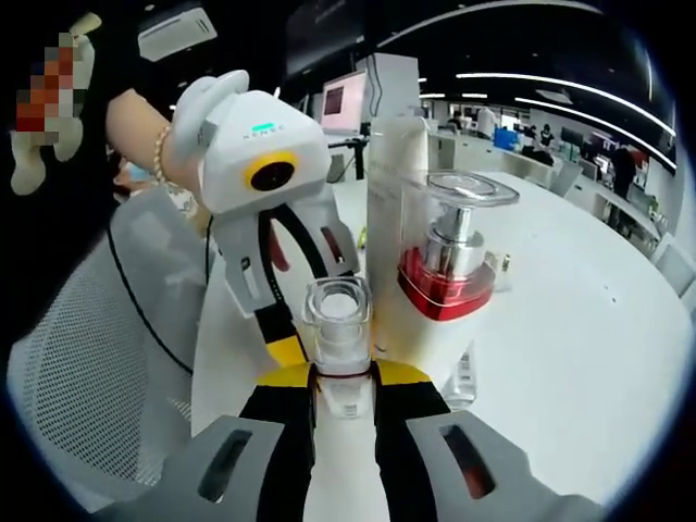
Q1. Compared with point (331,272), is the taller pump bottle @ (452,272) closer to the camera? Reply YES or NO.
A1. YES

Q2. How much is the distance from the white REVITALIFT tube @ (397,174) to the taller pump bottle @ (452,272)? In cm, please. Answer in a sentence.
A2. The 3D distance between the white REVITALIFT tube @ (397,174) and the taller pump bottle @ (452,272) comes to 5.1 centimeters.

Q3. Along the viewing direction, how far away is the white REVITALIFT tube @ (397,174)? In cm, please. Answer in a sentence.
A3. The camera is separated from the white REVITALIFT tube @ (397,174) by 10.0 centimeters.

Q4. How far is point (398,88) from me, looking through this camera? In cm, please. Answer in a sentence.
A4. The camera sees point (398,88) at a depth of 343.0 centimeters.

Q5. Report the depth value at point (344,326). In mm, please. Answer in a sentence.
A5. The distance between the lens and point (344,326) is 93 millimeters.

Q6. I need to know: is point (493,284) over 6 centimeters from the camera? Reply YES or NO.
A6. YES

